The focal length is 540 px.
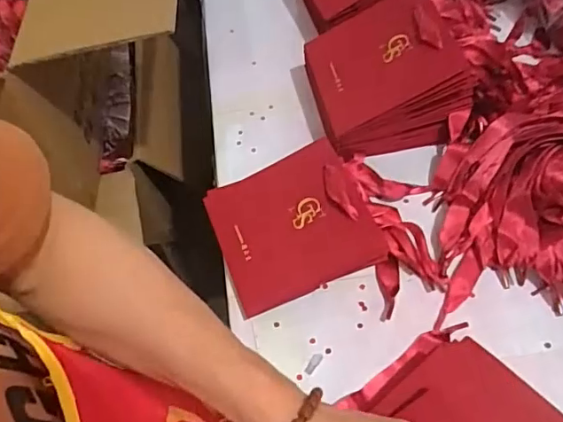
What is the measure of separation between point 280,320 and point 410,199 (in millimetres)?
183

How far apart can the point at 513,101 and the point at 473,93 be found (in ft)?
0.156

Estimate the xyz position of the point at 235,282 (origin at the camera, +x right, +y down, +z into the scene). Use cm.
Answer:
(-4.2, 6.5, 48.9)

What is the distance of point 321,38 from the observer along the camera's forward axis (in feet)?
1.958

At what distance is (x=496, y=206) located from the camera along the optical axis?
19.42 inches

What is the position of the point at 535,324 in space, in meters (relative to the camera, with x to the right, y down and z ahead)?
(0.220, 0.098, 0.455)

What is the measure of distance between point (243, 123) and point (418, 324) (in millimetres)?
309

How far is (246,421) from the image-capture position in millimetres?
303

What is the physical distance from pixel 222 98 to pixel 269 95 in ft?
0.215

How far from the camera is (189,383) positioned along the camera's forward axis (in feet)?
1.021

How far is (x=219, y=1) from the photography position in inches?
35.18

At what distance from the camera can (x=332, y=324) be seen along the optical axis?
0.470m

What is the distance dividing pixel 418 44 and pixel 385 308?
0.262 m

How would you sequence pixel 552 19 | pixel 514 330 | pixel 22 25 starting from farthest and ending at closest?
pixel 22 25, pixel 552 19, pixel 514 330

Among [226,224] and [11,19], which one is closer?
[226,224]

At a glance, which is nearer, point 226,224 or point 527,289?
point 527,289

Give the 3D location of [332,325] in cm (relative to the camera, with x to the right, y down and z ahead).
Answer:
(4.5, 10.1, 46.9)

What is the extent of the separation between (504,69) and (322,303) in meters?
0.299

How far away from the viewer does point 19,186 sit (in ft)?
0.853

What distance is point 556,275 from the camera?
46.1 cm

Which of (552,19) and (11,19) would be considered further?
(11,19)

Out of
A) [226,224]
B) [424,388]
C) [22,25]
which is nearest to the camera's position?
[424,388]

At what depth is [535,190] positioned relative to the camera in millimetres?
473
